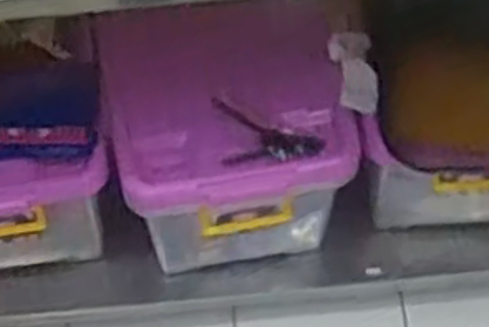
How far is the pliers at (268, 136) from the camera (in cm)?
140.4
